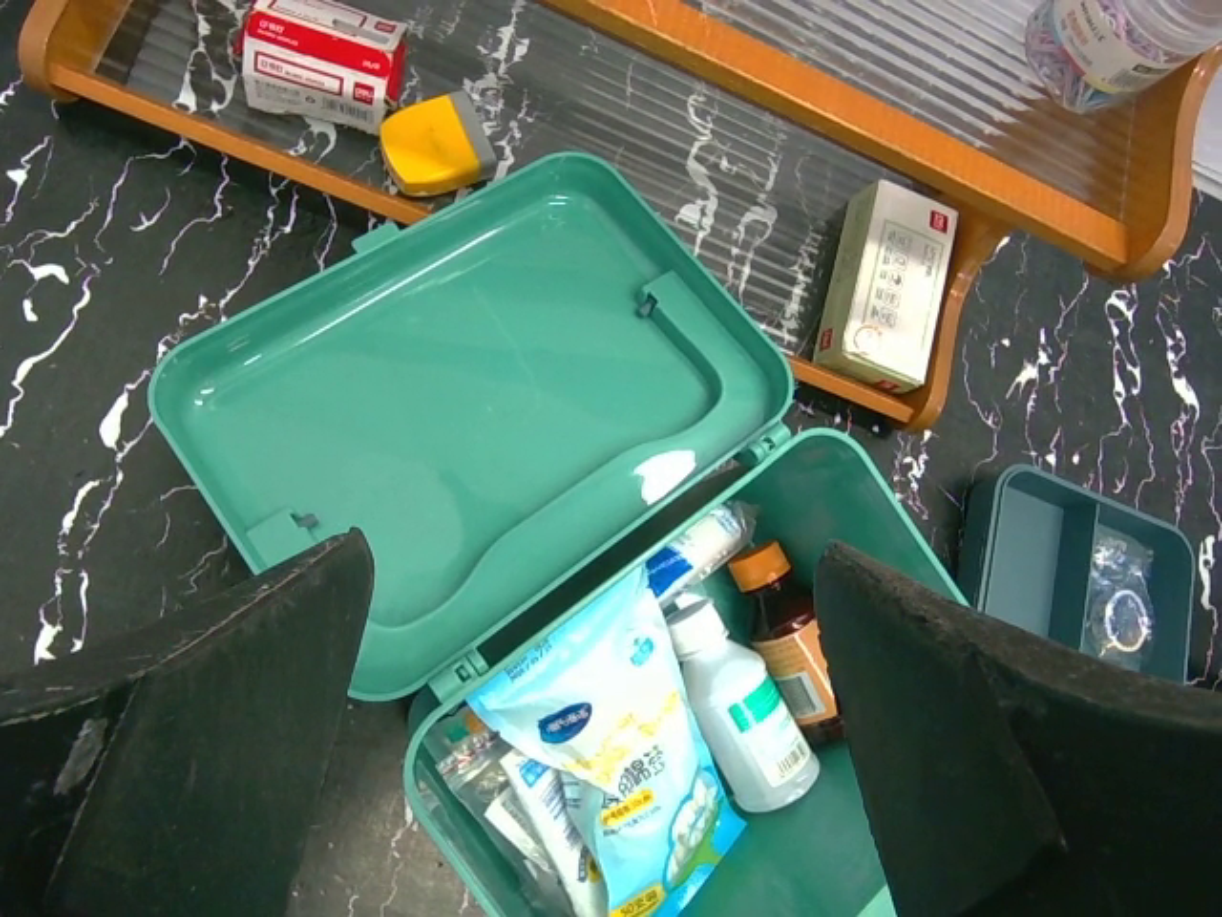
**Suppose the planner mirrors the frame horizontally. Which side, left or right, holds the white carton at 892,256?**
left

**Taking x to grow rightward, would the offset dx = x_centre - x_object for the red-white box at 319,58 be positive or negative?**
positive

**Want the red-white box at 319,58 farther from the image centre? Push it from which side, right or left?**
right

